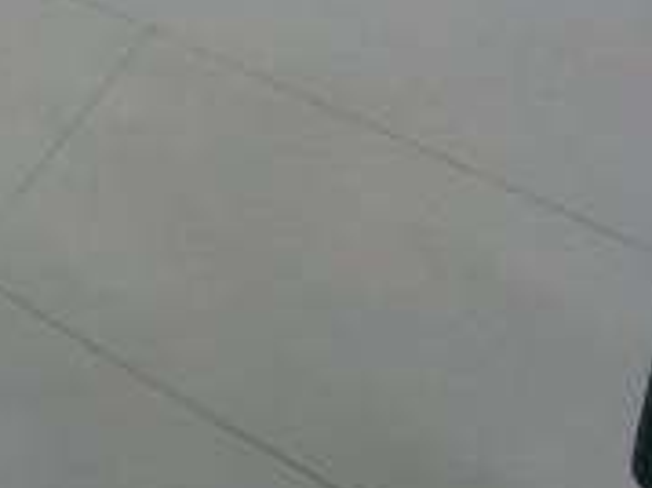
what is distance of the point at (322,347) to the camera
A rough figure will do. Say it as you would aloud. Nineteen centimetres
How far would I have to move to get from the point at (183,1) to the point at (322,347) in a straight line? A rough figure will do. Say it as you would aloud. Twelve centimetres
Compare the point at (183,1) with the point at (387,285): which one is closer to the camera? The point at (387,285)
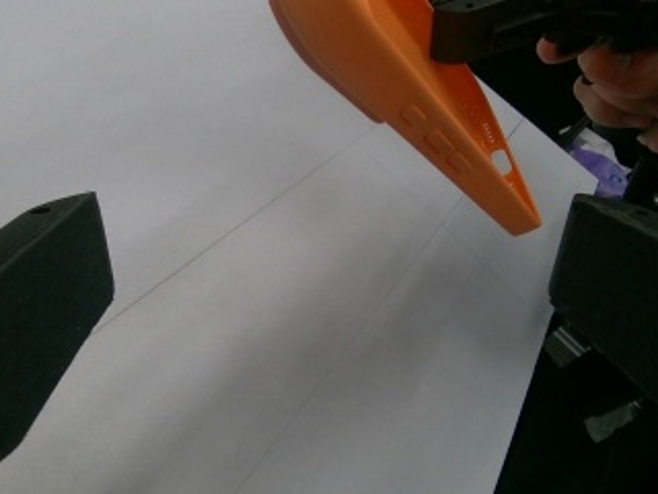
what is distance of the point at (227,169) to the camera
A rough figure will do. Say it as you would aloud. Twenty-seven centimetres
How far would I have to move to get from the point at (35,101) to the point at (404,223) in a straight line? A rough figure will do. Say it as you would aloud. Twenty-four centimetres
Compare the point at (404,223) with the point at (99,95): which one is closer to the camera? The point at (99,95)
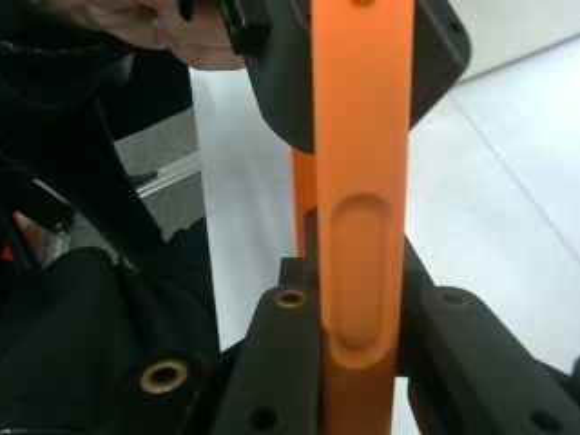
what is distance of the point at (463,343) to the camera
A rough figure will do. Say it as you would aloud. Six centimetres
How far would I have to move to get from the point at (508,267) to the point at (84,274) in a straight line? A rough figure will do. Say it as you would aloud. Thirty centimetres
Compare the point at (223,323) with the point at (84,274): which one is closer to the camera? The point at (223,323)
